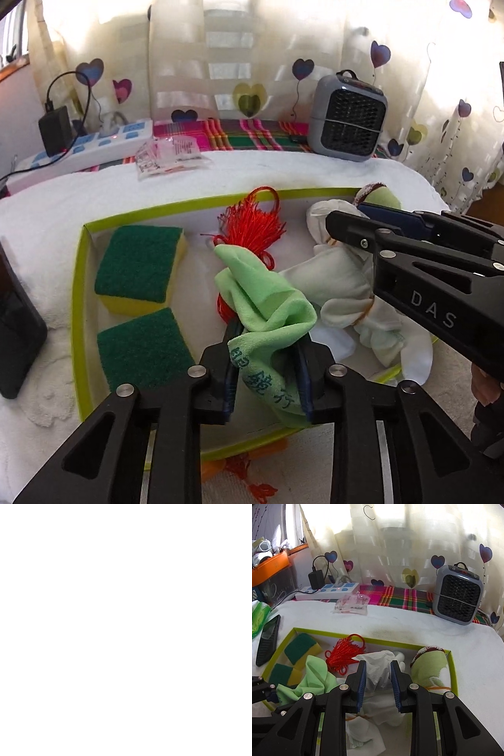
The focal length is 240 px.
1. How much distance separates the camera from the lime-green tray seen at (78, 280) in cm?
~11.4 centimeters
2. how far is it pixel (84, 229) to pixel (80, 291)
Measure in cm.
~4.6 centimeters
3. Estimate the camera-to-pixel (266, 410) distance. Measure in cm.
~11.1 centimeters
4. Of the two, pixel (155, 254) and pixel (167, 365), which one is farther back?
pixel (155, 254)
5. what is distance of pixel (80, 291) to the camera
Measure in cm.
~11.1 centimeters
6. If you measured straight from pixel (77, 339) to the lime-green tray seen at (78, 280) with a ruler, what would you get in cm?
~3.8 centimeters
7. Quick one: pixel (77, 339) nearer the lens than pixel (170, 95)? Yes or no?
yes
